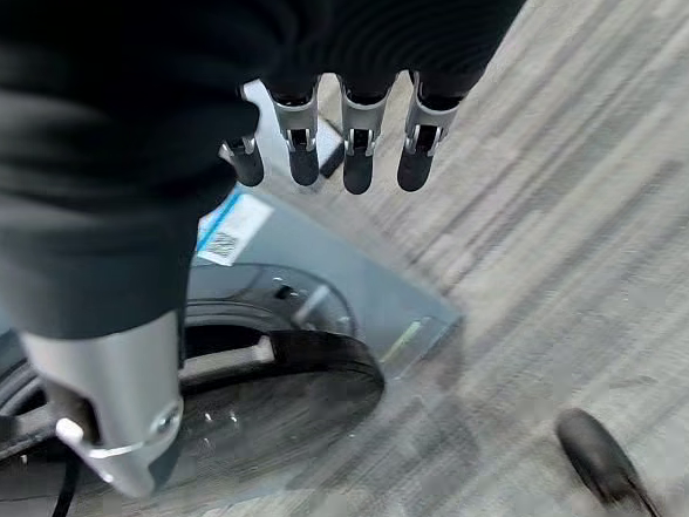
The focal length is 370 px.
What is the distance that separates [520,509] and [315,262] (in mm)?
528

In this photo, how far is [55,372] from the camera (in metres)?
0.06

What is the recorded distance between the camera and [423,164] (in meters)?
0.17

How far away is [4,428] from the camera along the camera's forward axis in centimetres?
20.8

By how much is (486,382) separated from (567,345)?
0.14 meters

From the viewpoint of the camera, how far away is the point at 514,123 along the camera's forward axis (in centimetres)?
80.8

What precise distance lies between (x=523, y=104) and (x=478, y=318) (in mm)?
470

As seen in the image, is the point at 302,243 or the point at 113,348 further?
the point at 302,243

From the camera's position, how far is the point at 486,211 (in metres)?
0.77

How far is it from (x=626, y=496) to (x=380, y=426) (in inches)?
14.99

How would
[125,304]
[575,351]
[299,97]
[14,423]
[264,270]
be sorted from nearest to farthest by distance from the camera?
[125,304] < [299,97] < [14,423] < [264,270] < [575,351]

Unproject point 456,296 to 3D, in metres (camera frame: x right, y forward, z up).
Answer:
(0.220, 0.737, -0.074)

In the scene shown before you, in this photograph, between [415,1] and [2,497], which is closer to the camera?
[415,1]

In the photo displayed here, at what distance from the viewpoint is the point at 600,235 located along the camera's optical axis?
2.130 ft

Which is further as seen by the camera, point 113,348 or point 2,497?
point 2,497

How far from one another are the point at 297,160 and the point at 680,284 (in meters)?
0.66

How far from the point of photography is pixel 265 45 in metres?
0.06

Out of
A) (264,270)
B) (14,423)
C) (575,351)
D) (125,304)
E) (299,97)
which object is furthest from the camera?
(575,351)

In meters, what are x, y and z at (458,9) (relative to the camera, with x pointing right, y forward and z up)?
(0.021, 0.072, 0.047)

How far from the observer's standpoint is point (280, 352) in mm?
273

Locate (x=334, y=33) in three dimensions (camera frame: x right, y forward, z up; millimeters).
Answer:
(-2, 73, 44)

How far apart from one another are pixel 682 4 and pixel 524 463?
881 millimetres

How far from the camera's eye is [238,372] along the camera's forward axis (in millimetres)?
257
